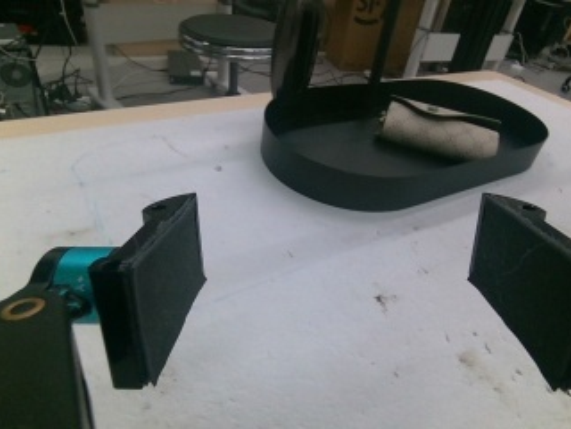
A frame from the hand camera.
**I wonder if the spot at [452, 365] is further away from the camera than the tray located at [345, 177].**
No

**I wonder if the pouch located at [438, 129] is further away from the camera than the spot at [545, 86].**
No

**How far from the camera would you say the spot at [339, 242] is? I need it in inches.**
9.7 inches

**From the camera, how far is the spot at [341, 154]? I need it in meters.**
0.340 meters

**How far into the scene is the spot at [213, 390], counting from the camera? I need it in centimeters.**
16.3 centimeters

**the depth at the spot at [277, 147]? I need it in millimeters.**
284 millimeters

